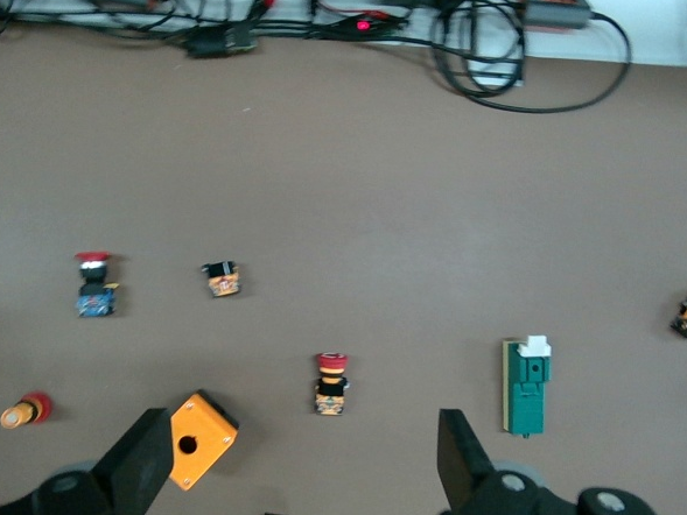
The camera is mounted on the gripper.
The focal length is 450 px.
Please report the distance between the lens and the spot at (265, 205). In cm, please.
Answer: Roughly 59.6 cm.
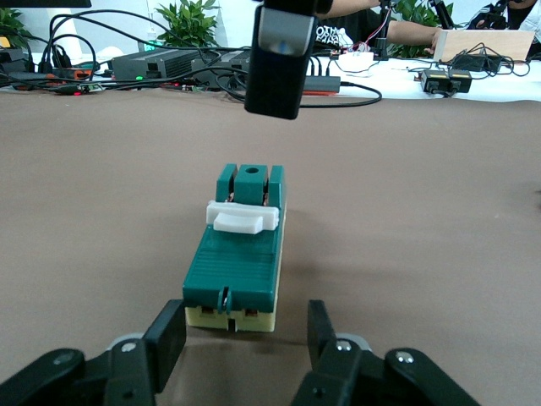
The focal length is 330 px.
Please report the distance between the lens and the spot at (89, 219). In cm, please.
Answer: Roughly 25.5 cm.
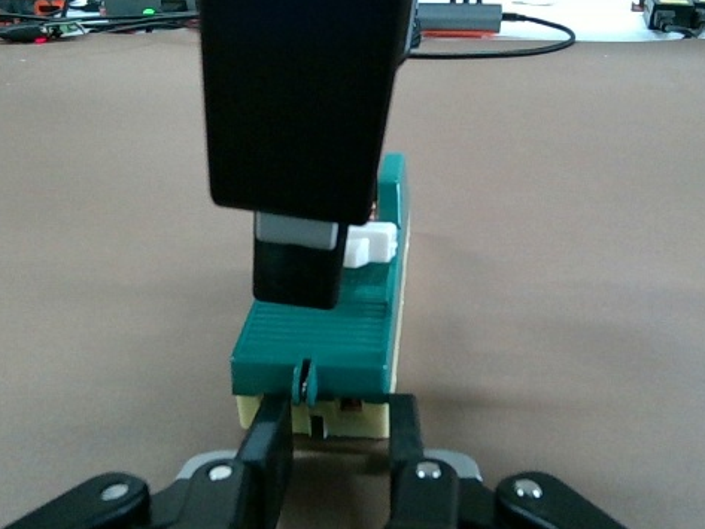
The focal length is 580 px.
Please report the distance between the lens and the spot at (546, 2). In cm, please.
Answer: Roughly 82.6 cm.
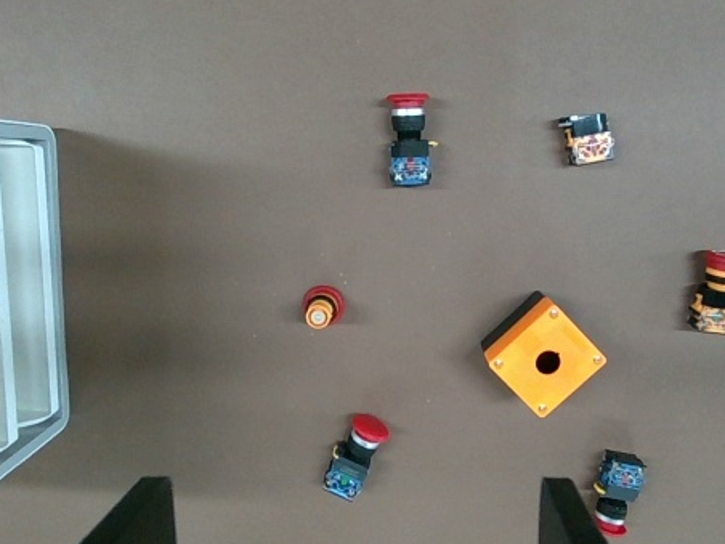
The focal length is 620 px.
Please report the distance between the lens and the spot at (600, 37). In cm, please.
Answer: Roughly 53.5 cm.
